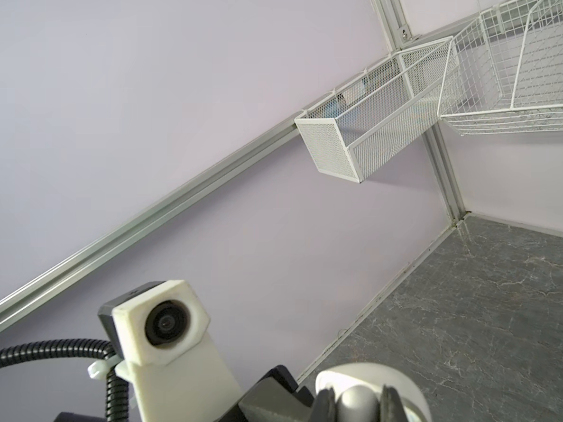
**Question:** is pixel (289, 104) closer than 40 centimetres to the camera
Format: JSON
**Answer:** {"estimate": false}

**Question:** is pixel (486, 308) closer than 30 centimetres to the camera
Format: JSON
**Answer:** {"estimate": false}

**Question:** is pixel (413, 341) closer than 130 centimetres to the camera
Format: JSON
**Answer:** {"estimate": true}

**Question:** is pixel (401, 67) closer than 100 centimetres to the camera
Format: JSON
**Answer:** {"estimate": true}

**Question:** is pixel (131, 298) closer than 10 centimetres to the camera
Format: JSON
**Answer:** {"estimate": false}

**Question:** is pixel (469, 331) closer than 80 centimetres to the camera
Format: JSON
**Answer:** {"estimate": true}

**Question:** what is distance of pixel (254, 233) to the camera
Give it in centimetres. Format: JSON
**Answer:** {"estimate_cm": 59.7}

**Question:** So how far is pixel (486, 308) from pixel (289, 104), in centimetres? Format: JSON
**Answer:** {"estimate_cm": 48.7}

